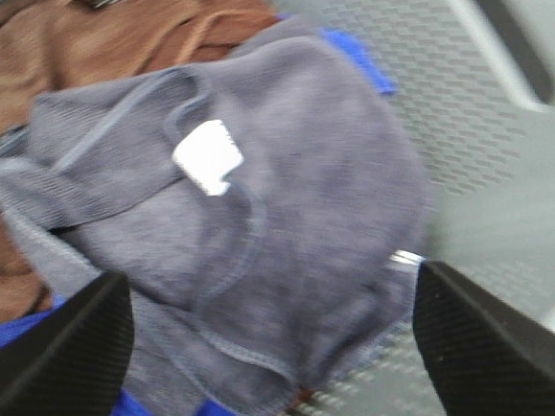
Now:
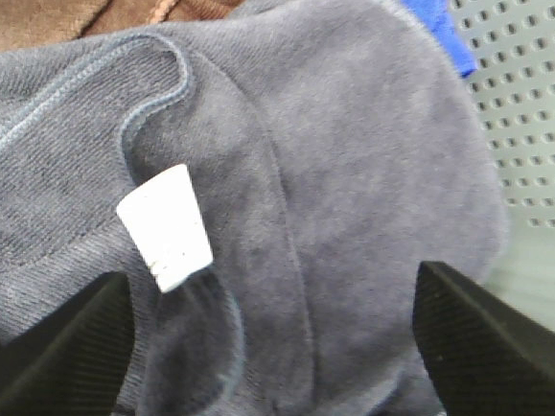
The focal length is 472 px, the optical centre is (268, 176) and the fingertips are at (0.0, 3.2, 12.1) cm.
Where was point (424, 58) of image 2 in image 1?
[351, 77]
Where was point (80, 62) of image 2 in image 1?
[140, 87]
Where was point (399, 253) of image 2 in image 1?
[356, 207]
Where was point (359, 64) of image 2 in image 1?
[309, 83]
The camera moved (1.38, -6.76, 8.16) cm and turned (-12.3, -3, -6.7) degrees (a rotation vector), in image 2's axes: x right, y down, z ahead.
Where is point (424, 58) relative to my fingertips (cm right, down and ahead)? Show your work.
In image 1: (351, 77)
Lens distortion: small
Without the rotation = (351, 77) rotated by (12.3, 3, 6.7) degrees = (402, -24)
Shift in y = -24 - 58 = -82 px
Pixels from centre = -24 - 176 = -200 px
Depth = (focal length * move down - pixels from centre * move ahead) / shift = (472 * (-6.76) - (-200) * 8.16) / (-82) = (-3190.72 - (-1632)) / (-82) = -1558.72 / (-82) = 19.0 cm
Right of the camera = (x - centre x) * depth / focal length = (424 - 268) * 19.0 / 472 = 6.3 cm
Down from the camera = (y - centre y) * depth / focal length = (58 - 176) * 19.0 / 472 = -4.8 cm
From the fingertips = (right, down, depth) - fingertips = (6.3, -4.8, 19.0) - (0.0, 3.2, 12.1) = (6.3, -8.0, 6.9) cm
Between the fingers? no
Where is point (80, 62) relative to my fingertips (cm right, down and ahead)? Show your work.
In image 1: (140, 87)
Lens distortion: small
Without the rotation = (140, 87) rotated by (12.3, 3, 6.7) degrees = (176, -36)
Shift in y = -36 - 62 = -98 px
Pixels from centre = -36 - 176 = -212 px
Depth = (focal length * move down - pixels from centre * move ahead) / shift = (472 * (-6.76) - (-212) * 8.16) / (-98) = (-3190.72 - (-1729.92)) / (-98) = -1460.8 / (-98) = 14.9 cm
Right of the camera = (x - centre x) * depth / focal length = (80 - 268) * 14.9 / 472 = -5.9 cm
Down from the camera = (y - centre y) * depth / focal length = (62 - 176) * 14.9 / 472 = -3.6 cm
From the fingertips = (right, down, depth) - fingertips = (-5.9, -3.6, 14.9) - (0.0, 3.2, 12.1) = (-5.9, -6.8, 2.8) cm
Between the fingers? no
